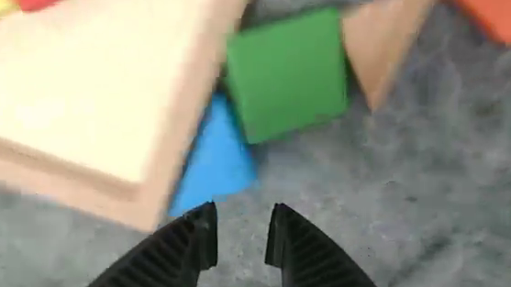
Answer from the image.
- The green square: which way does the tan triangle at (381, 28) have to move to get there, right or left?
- Left.
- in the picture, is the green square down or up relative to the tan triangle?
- Down.
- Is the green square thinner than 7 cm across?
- Yes.
